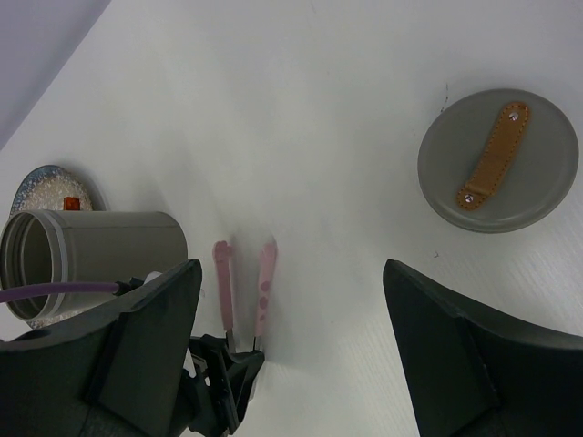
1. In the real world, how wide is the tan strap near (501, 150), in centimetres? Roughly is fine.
~2 cm
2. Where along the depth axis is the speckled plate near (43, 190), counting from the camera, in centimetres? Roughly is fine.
~58 cm
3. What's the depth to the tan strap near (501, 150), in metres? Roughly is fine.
~0.25 m
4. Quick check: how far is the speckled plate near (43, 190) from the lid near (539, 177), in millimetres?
~677 mm
